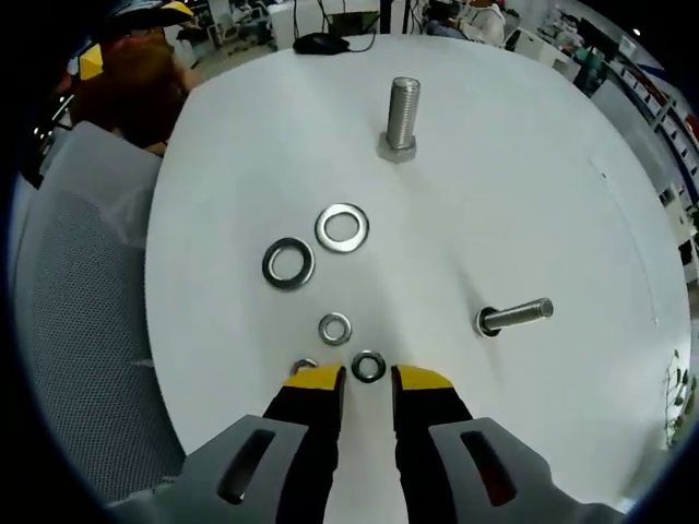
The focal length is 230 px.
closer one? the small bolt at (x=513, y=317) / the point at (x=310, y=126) small bolt at (x=513, y=317)
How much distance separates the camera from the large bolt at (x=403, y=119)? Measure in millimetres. 137
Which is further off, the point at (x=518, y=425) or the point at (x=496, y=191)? point at (x=496, y=191)
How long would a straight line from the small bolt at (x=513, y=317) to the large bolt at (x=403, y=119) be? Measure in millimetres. 141
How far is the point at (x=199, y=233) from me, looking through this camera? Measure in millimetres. 158
